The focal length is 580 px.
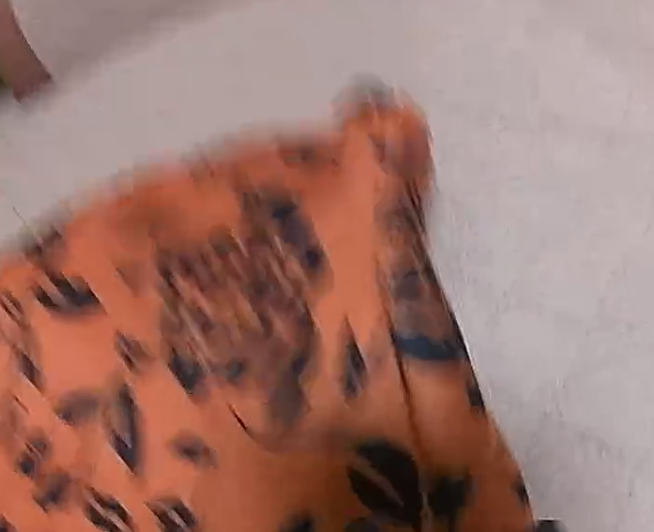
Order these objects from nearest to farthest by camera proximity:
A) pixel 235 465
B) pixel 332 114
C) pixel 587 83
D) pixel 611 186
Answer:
1. pixel 235 465
2. pixel 611 186
3. pixel 587 83
4. pixel 332 114

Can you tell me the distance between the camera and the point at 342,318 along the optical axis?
0.141m

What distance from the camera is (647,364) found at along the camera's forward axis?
155 millimetres

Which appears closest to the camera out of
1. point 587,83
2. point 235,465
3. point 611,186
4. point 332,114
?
point 235,465

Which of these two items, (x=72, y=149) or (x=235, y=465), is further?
(x=72, y=149)

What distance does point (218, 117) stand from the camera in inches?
14.13

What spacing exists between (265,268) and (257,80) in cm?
24.9

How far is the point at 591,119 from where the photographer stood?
22.8 centimetres

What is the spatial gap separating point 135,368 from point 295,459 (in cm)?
5.6

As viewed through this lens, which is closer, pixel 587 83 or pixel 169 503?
pixel 169 503

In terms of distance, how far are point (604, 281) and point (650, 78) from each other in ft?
0.400

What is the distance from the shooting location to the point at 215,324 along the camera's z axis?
0.153 meters

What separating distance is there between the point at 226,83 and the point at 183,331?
0.273 meters

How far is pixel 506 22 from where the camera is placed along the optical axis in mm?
299

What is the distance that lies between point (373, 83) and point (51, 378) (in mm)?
224

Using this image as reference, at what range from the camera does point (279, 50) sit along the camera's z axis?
15.18 inches

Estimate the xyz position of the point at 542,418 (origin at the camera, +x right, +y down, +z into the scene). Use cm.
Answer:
(6.4, 4.5, 16.1)

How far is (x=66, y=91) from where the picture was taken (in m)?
0.561

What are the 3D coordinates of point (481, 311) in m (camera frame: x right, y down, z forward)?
(0.053, 0.015, 0.193)

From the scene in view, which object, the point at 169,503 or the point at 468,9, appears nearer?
the point at 169,503

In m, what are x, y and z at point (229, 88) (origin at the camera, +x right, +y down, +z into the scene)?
(-0.069, -0.121, 0.378)

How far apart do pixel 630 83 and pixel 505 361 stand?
15.4 centimetres

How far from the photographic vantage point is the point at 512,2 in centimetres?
31.2
